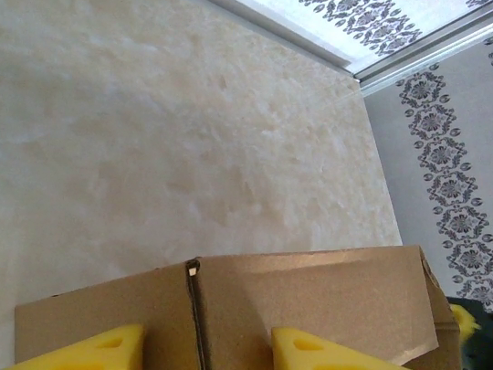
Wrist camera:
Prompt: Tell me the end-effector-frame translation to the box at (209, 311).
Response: Looks like 0.0 centimetres right, 1.6 centimetres up and 0.5 centimetres back.

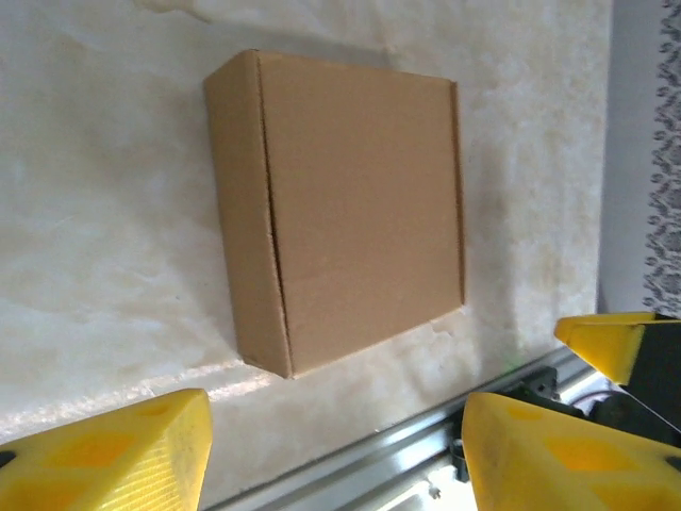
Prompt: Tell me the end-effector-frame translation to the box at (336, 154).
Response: Looks like 0.0 centimetres left, 2.6 centimetres up and 14.4 centimetres forward.

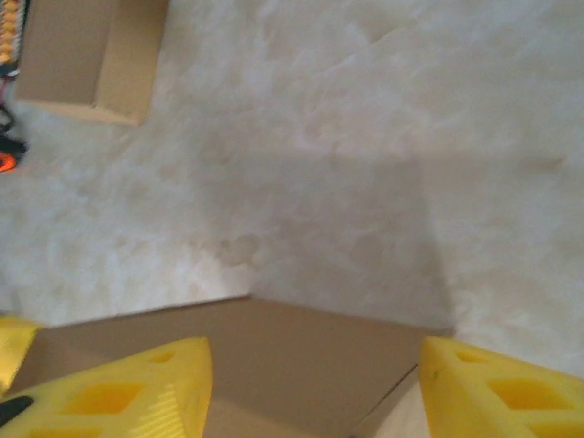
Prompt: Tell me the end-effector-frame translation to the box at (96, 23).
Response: Looks like 19.7 centimetres left, 7.6 centimetres up and 31.8 centimetres forward.

